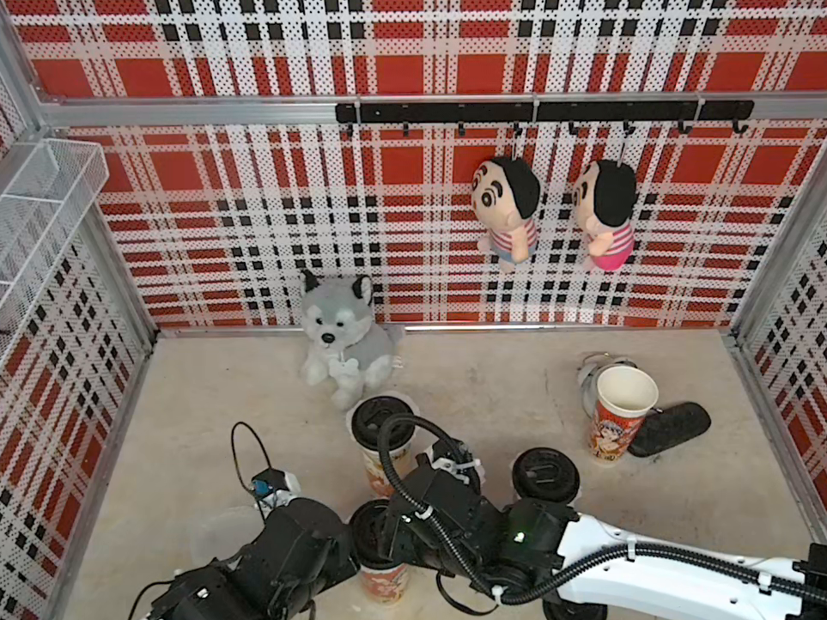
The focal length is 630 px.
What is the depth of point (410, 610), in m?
0.89
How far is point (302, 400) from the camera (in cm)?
113.6
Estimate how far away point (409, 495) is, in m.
0.56
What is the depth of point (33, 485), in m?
0.92
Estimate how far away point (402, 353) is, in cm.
119.9
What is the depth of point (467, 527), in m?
0.57
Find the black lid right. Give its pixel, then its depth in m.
(550, 468), 0.823 m
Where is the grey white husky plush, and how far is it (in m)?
(350, 348), 1.050 m
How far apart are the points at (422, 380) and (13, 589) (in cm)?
70.2
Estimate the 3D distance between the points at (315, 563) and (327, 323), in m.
0.50
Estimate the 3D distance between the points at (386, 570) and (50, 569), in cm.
57.1
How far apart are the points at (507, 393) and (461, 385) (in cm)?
8.5
